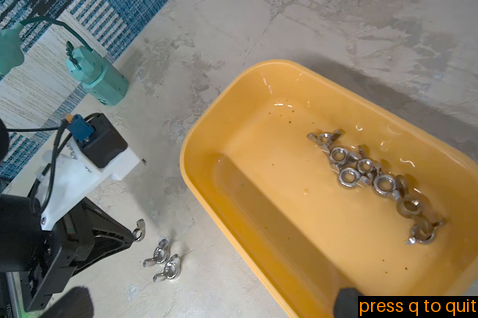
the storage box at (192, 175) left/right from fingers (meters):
left by 0.024
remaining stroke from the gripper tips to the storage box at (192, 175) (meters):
0.189
